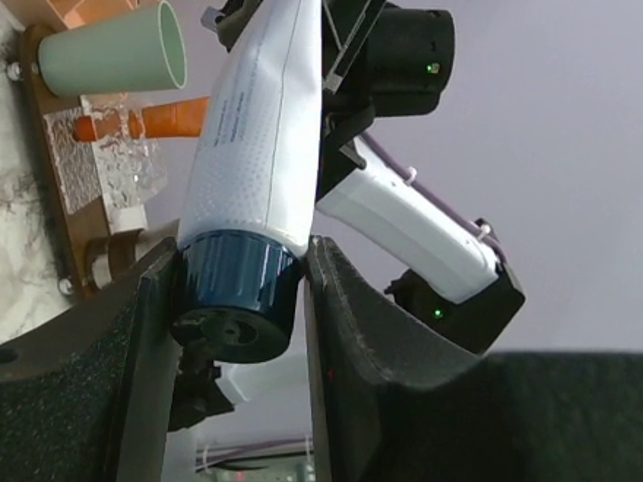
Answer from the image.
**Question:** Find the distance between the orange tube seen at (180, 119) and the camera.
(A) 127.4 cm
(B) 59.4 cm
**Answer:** B

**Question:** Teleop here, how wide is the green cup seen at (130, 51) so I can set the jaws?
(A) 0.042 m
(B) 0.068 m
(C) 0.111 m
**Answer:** B

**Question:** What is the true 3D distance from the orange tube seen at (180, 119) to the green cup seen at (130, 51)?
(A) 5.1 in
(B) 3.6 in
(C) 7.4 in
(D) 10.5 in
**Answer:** B

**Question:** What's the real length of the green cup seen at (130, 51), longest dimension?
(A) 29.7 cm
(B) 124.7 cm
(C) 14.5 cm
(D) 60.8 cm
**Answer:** C

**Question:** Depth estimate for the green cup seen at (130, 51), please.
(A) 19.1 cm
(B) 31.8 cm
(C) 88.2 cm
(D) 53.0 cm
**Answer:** D

